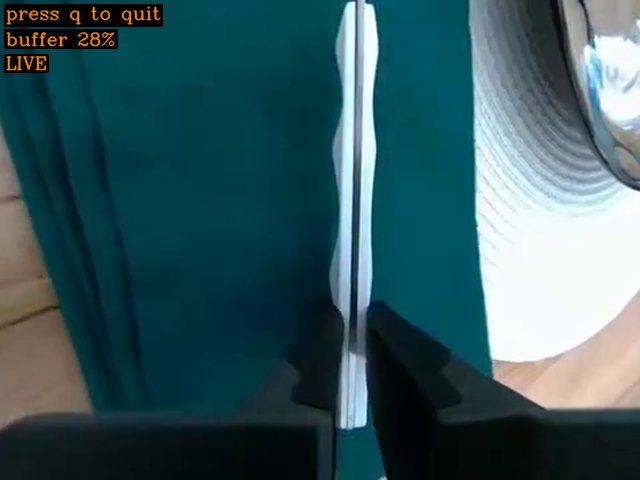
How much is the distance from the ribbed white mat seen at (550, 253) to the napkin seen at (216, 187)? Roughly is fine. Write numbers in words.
one hundred forty-seven millimetres
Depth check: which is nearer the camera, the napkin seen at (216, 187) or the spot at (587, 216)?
the napkin seen at (216, 187)
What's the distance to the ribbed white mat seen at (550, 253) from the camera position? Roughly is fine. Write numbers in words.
one hundred eighty millimetres
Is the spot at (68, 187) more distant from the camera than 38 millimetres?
yes
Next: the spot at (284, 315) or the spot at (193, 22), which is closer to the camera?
the spot at (193, 22)
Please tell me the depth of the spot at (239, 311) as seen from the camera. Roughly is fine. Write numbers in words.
one hundred four millimetres
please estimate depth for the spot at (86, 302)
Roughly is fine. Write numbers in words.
eighty-five millimetres
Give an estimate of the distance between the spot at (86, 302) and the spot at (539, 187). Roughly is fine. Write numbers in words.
one hundred fifty-six millimetres
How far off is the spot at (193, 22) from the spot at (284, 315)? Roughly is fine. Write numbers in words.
seventy millimetres
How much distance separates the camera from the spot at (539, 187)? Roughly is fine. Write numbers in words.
one hundred sixty-five millimetres
